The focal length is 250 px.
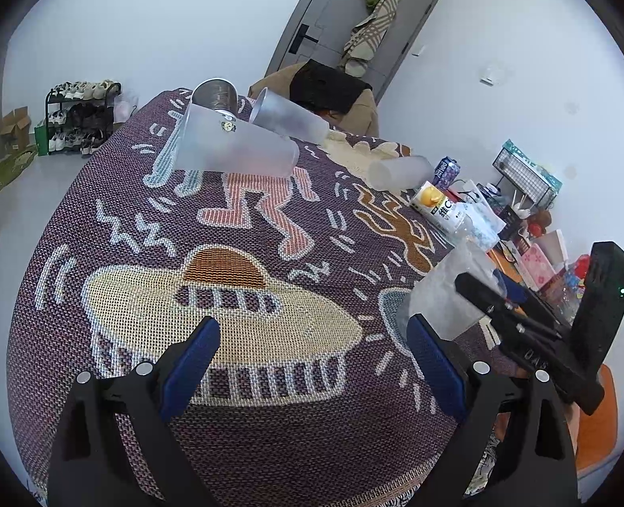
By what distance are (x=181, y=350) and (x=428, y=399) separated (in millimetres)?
220

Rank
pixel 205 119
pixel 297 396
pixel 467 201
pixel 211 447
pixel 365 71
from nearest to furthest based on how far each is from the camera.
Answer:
pixel 211 447 → pixel 297 396 → pixel 205 119 → pixel 467 201 → pixel 365 71

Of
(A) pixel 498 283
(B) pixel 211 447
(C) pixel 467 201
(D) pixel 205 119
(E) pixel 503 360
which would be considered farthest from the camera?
(C) pixel 467 201

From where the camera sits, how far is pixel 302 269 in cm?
23.4

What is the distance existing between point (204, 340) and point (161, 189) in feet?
0.678

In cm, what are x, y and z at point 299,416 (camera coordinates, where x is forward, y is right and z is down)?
(14.3, -0.8, 11.2)

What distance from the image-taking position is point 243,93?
1400 mm

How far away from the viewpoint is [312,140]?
1.577ft

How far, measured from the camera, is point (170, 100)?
341 millimetres

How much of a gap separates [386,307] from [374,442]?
140 mm

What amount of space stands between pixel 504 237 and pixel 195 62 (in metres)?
1.920

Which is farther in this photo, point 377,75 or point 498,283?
point 377,75

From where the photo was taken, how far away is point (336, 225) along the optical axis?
0.311m

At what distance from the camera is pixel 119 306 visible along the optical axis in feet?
0.430

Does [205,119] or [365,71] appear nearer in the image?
[205,119]

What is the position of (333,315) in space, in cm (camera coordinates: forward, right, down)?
(21.5, 1.9, 5.5)

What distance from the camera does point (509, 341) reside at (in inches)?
4.35

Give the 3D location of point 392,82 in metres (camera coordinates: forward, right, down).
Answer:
(1.497, 0.620, -1.323)

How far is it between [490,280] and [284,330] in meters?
0.183

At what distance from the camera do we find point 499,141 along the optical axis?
0.811 metres

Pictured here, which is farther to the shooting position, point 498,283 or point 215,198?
point 215,198

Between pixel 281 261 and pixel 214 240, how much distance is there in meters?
0.066

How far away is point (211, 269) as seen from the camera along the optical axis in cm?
19.0
